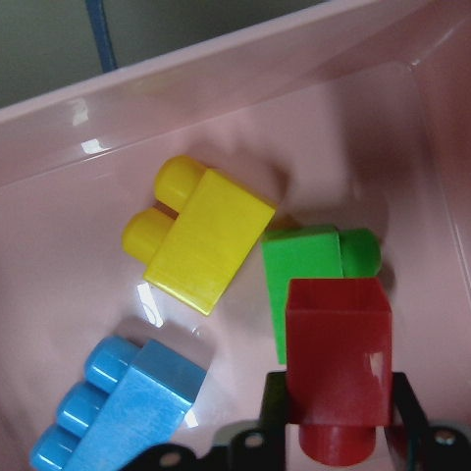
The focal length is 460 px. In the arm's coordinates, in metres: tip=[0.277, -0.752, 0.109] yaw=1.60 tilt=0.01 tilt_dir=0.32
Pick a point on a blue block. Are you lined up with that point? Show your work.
Blue block: pixel (137, 392)
Where the gripper would land: (335, 399)
Gap right in the image: about -0.095 m
Gap up in the image: about -0.027 m
Image right, in the arm's axes = (cos(yaw), sin(yaw)) = (cos(1.60), sin(1.60)) = (-0.029, 1.000)
Image up, in the arm's axes = (-sin(yaw), cos(yaw)) = (-1.000, -0.029)
Move = gap right * image right + gap up * image up = -0.095 * (-0.029, 1.000) + (-0.027) * (-1.000, -0.029) = (0.030, -0.094) m
Goal = tip + move = (0.277, -0.752) + (0.030, -0.094) = (0.307, -0.846) m
Length of the move = sqrt(0.030^2 + (-0.094)^2) = 0.099 m
Lined up (within 0.02 m)? 0.099 >= 0.02, so no
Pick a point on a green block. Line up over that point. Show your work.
Green block: pixel (316, 250)
Where the gripper would land: (335, 399)
Gap right in the image: about -0.004 m
Gap up in the image: about 0.044 m
Image right, in the arm's axes = (cos(yaw), sin(yaw)) = (cos(1.60), sin(1.60)) = (-0.029, 1.000)
Image up, in the arm's axes = (-sin(yaw), cos(yaw)) = (-1.000, -0.029)
Move = gap right * image right + gap up * image up = -0.004 * (-0.029, 1.000) + 0.044 * (-1.000, -0.029) = (-0.044, -0.005) m
Goal = tip + move = (0.277, -0.752) + (-0.044, -0.005) = (0.233, -0.757) m
Length of the move = sqrt((-0.044)^2 + (-0.005)^2) = 0.044 m
Already lined up (within 0.02 m)? 0.044 >= 0.02, so no
